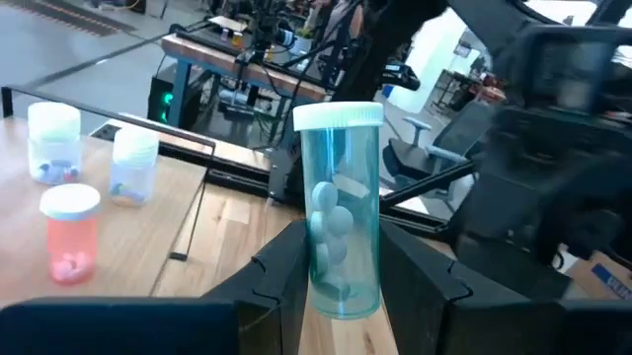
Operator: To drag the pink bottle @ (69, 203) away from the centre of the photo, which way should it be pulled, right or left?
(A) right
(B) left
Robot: (B) left
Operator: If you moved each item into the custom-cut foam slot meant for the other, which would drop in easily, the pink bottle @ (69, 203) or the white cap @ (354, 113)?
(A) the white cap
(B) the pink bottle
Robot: (A) the white cap
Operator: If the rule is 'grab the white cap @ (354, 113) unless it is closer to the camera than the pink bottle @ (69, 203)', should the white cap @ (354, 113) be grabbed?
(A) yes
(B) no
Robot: (B) no
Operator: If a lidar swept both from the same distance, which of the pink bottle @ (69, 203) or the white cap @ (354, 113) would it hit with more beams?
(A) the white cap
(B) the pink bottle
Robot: (B) the pink bottle
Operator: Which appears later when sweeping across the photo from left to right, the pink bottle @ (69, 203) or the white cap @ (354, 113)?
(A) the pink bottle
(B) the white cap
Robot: (B) the white cap
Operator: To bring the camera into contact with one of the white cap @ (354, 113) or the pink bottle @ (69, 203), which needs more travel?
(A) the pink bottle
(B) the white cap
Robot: (A) the pink bottle
